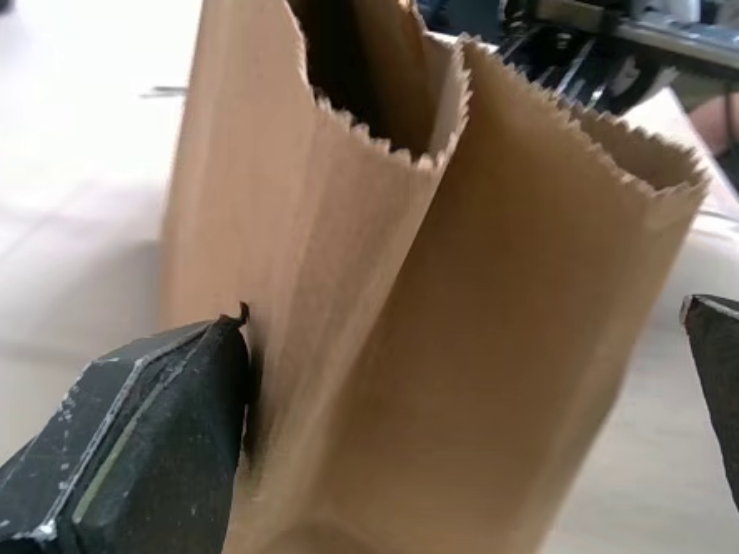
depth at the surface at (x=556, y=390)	4.1 inches
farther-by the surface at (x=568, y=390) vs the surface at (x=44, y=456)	1.7 inches
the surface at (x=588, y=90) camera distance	7.3 inches
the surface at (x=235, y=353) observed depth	3.4 inches
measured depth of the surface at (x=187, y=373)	3.0 inches
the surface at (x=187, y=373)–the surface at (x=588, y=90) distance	6.0 inches
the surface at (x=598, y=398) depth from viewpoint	4.2 inches
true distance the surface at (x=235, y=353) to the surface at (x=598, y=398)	2.4 inches
